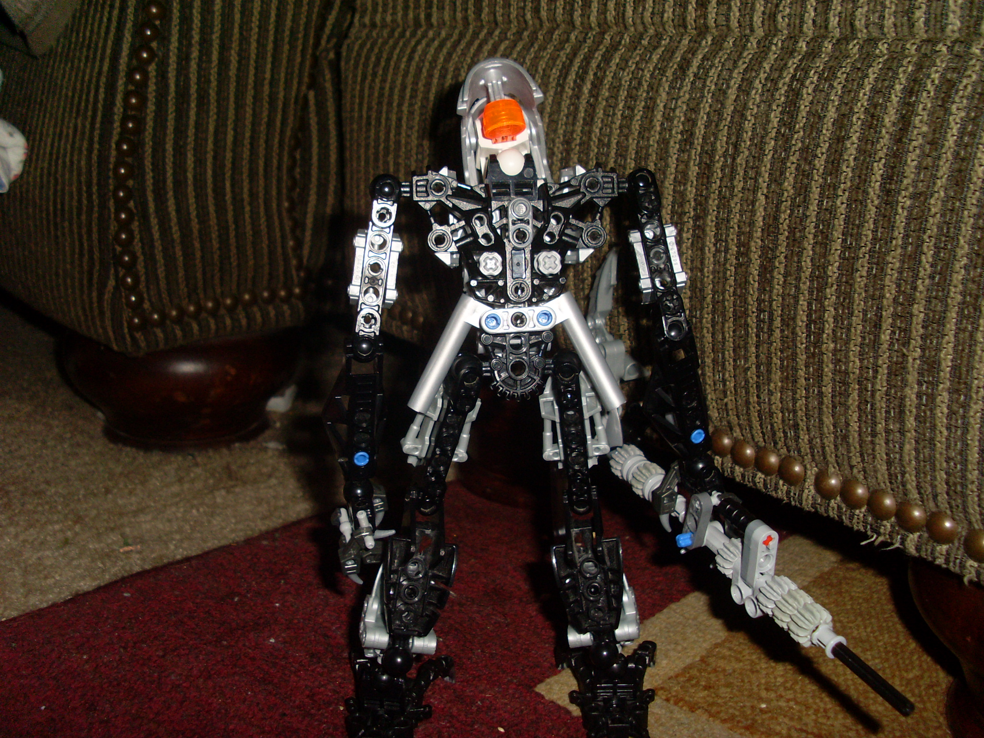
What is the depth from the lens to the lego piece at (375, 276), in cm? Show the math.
Edge pixels: (384, 200), (367, 336)
Real span across the line of sight ~ 4.3 cm
Span in pixels = sqrt((384 - 367)**2 + (336 - 200)**2) = 137 px
Focal length ~ 1080 px
Depth = focal length * real span / span in pixels = 1080 * 4.3 / 137 = 33.9 cm
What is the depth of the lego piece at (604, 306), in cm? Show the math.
Edge pixels: (608, 253), (637, 379)
Real span across the line of sight ~ 5.3 cm
Span in pixels = sqrt((637 - 608)**2 + (379 - 253)**2) = 129 px
Depth = focal length * real span / span in pixels = 1080 * 5.3 / 129 = 44.4 cm
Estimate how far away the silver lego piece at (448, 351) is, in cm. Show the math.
Edge pixels: (477, 300), (411, 408)
Real span across the line of sight ~ 3.9 cm
Span in pixels = sqrt((477 - 411)**2 + (408 - 300)**2) = 127 px
Depth = focal length * real span / span in pixels = 1080 * 3.9 / 127 = 33.2 cm
